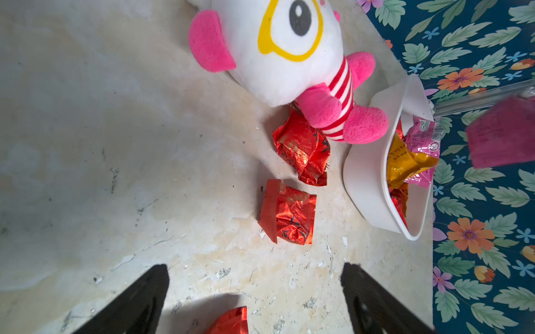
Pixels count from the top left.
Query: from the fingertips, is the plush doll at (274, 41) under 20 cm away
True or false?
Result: true
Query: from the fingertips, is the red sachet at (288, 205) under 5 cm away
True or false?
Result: false
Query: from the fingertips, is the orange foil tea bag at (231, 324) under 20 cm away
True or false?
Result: true
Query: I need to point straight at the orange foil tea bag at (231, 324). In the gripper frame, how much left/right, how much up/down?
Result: 2.3 cm to the left / 9.2 cm down
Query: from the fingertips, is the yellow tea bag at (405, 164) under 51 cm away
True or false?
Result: true
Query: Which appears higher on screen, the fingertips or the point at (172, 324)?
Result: the fingertips
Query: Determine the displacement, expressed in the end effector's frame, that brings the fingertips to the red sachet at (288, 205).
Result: 2.8 cm to the right / 2.3 cm down / 8.2 cm forward
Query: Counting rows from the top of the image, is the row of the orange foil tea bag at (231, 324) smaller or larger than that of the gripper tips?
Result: larger
